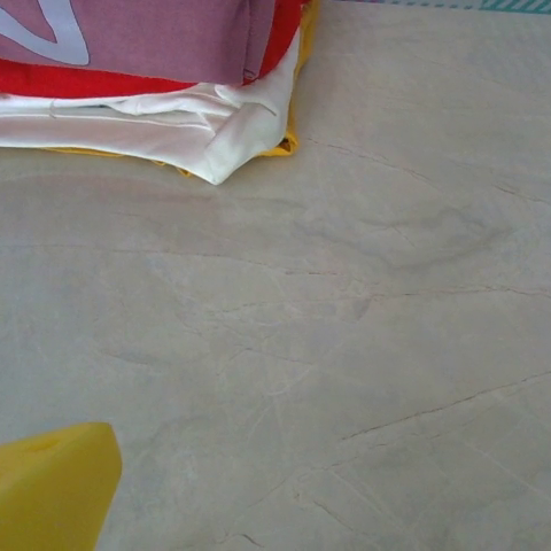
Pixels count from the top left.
How far must the end effector travel sideways and vertically to aim directly at the pink cloth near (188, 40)?
Answer: 5.9 cm left / 7.9 cm up.
Where along the depth axis is the pink cloth, counting from the camera?
Answer: Approx. 17.3 cm.
